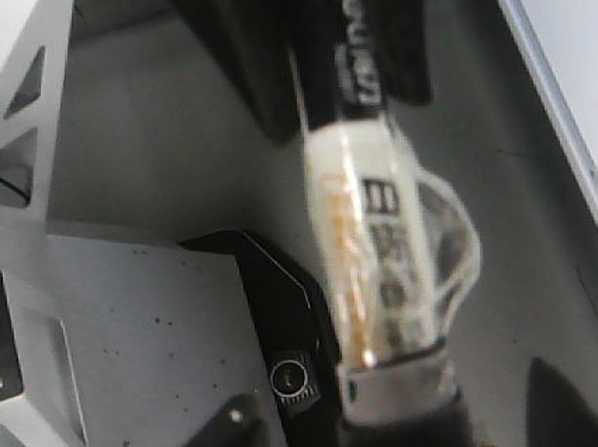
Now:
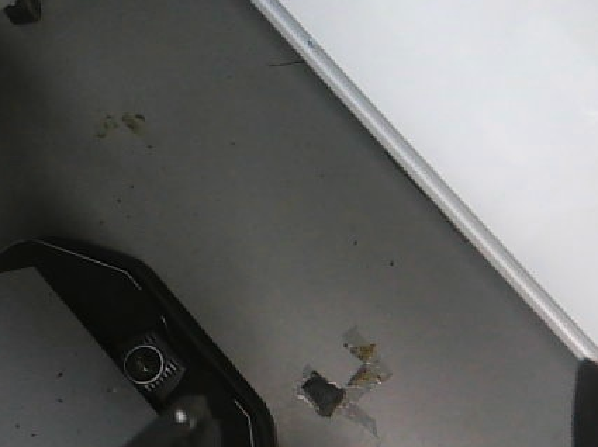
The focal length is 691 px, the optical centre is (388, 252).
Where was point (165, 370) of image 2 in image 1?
[304, 391]
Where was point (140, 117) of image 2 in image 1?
hidden
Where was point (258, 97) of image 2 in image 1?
[475, 173]
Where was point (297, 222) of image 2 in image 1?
[467, 300]
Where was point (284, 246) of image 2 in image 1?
hidden
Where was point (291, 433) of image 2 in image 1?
out of view
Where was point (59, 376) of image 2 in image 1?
[222, 363]
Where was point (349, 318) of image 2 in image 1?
[482, 411]
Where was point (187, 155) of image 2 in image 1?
hidden
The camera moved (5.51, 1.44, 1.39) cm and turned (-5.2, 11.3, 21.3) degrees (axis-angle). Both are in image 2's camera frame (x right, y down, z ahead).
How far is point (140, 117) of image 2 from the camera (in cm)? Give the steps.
In image 1: hidden, so can't triangulate
Estimated depth ~ 109.5 cm
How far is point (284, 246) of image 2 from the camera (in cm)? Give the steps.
In image 1: hidden, so can't triangulate
Estimated depth ~ 108.2 cm
